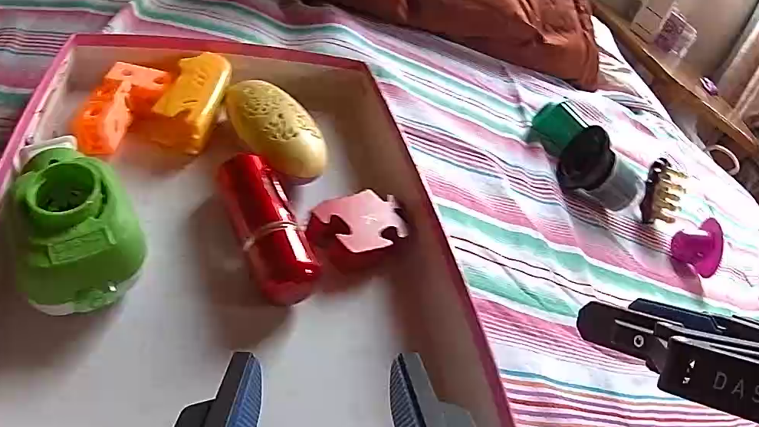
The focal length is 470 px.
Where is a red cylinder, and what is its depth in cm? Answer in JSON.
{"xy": [286, 269], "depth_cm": 17.5}
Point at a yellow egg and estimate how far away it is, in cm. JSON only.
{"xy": [268, 119], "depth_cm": 22.2}
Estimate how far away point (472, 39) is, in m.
0.449
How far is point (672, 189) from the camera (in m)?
0.332
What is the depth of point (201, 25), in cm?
33.0
